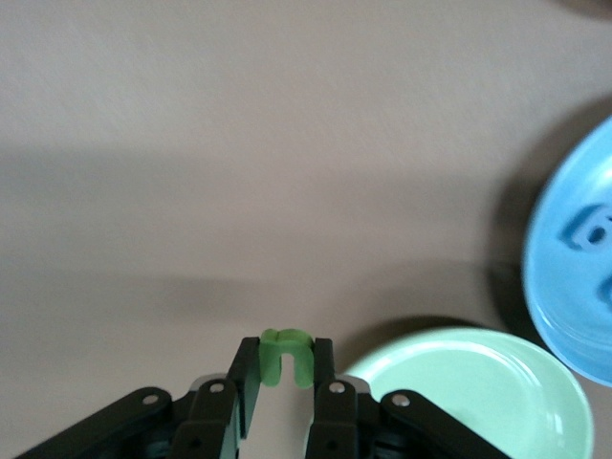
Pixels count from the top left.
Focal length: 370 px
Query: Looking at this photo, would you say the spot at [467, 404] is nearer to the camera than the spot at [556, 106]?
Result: no
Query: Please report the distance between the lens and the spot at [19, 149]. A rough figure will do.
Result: 9 inches
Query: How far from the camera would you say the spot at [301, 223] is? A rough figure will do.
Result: 9 inches
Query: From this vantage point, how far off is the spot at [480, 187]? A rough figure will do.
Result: 9 inches
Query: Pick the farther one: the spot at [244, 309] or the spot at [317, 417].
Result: the spot at [244, 309]
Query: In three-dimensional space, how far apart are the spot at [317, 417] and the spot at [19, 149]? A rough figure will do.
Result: 9 inches
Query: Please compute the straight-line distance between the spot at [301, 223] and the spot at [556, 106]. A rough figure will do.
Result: 7 inches
